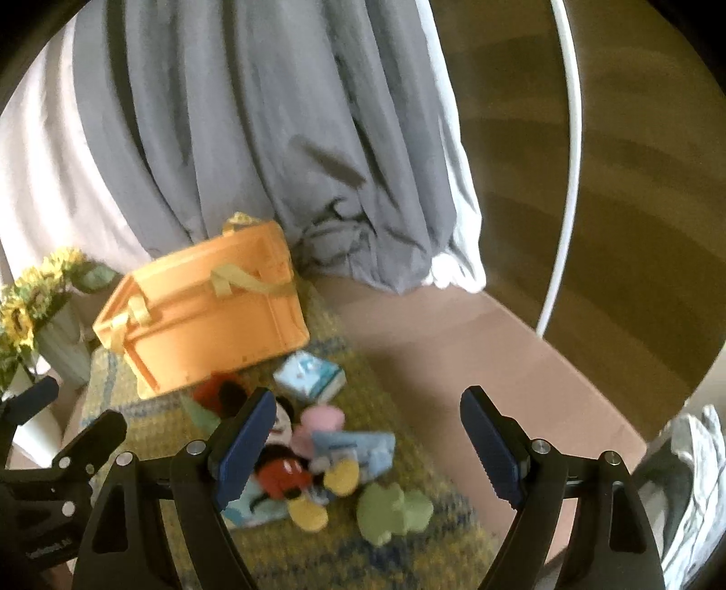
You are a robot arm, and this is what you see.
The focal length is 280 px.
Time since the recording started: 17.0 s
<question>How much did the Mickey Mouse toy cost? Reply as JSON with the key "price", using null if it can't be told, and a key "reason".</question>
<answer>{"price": null, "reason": "The photo doesn't show what the toy cost."}</answer>
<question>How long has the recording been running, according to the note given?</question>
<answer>The recording has been running for 17.0 seconds.</answer>
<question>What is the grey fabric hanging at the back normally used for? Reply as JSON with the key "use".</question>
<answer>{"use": "covering a window to block light and give privacy"}</answer>
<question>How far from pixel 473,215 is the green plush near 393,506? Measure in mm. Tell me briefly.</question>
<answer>The distance of the green plush near 393,506 from pixel 473,215 is about 445 mm.</answer>
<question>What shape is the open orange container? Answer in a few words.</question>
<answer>Rectangular, like an open box</answer>
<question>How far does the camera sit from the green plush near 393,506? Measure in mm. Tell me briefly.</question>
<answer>The distance from the camera to the green plush near 393,506 is 182 mm.</answer>
